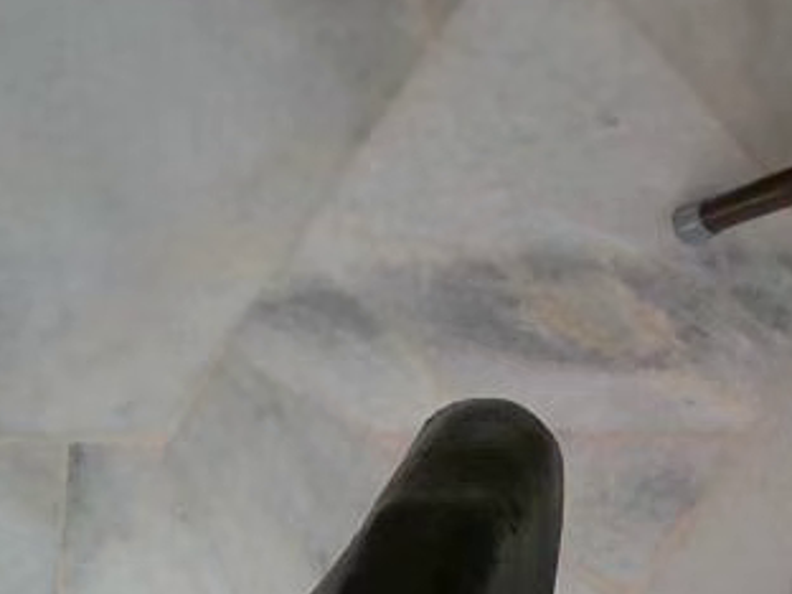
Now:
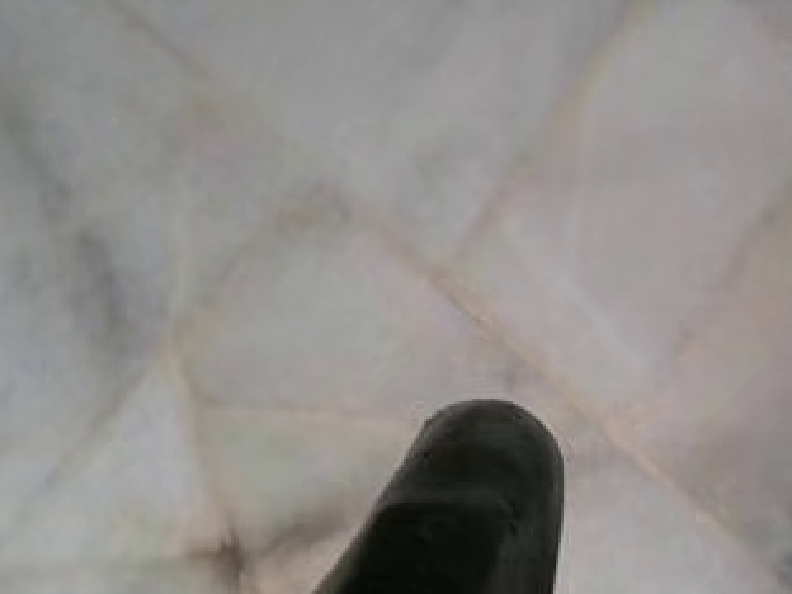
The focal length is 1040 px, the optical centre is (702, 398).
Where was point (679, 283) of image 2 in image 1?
hidden
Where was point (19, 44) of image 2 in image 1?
out of view
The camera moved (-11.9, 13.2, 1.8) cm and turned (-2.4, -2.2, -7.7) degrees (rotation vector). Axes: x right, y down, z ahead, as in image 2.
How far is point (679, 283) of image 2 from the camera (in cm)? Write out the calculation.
Match in image 1: hidden, so can't triangulate
Estimated depth: about 64.4 cm
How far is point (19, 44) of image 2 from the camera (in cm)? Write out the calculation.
Match in image 1: out of view, so can't triangulate
Estimated depth: about 68.0 cm
